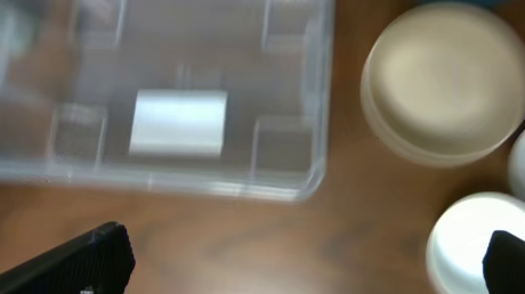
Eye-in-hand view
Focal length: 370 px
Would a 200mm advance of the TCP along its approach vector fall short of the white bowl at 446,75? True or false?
true
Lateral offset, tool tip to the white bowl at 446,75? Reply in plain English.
The left/right gap between the gripper fingers and the white bowl at 446,75 measures 170mm to the right.
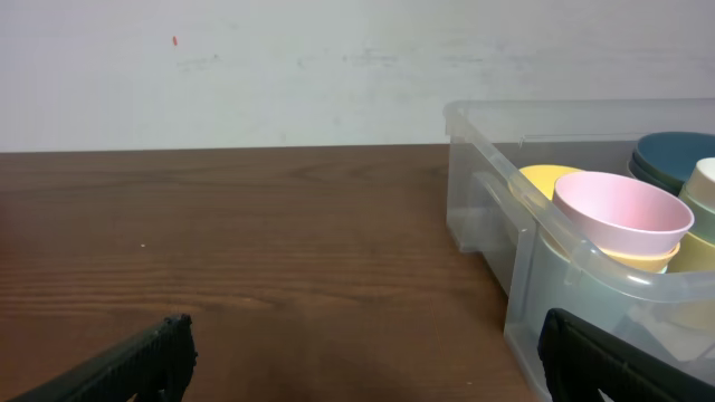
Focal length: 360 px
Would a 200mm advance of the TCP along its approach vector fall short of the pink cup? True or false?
false
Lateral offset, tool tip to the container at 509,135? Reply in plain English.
The left/right gap between the gripper fingers and the container at 509,135 measures 166mm to the right.
